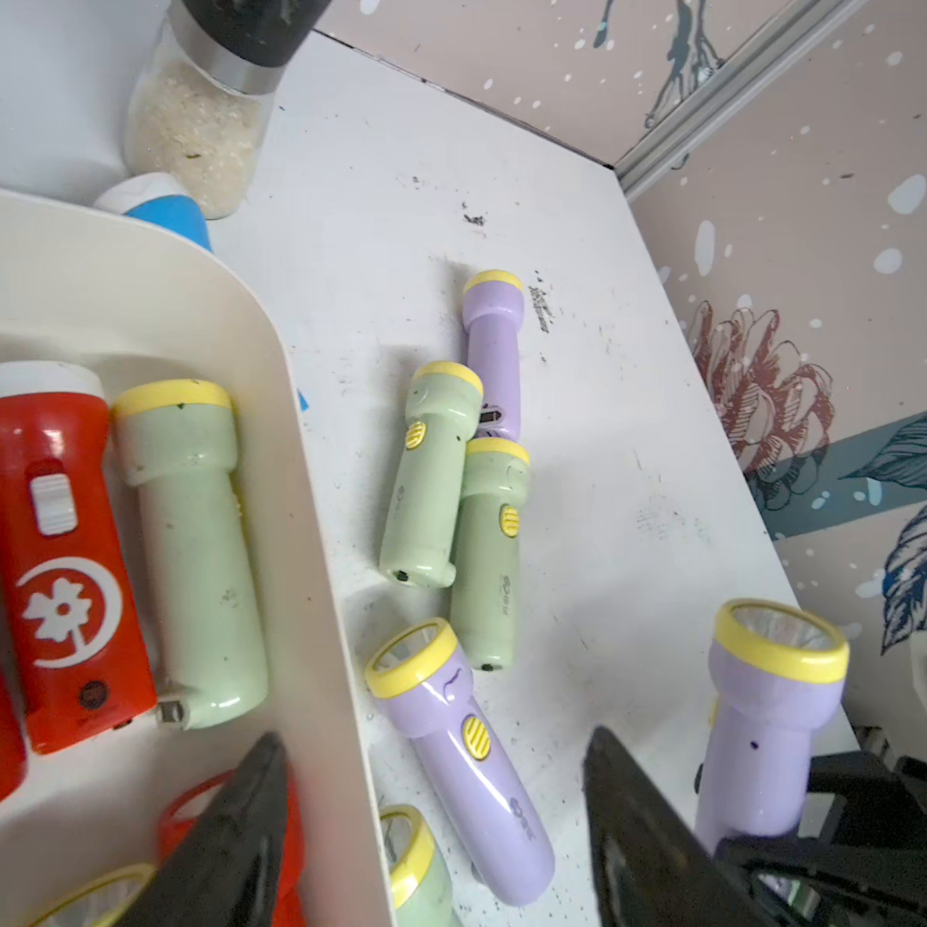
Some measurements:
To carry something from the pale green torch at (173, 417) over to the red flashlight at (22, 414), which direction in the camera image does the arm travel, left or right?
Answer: Left
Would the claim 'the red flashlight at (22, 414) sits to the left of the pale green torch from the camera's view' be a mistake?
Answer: No
